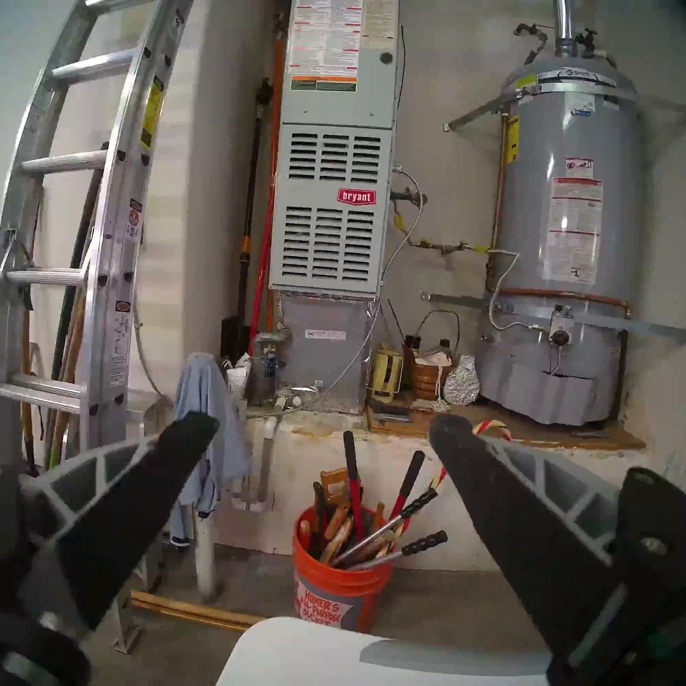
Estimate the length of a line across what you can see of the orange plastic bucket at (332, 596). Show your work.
True size ≈ 26.4 cm
Edge pixels: (293, 557), (381, 590)
Size in the image = sqrt((381 - 293)^2 + (590 - 557)^2) = 94 px
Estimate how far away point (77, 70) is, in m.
0.73
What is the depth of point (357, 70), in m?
0.92
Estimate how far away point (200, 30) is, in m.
0.90
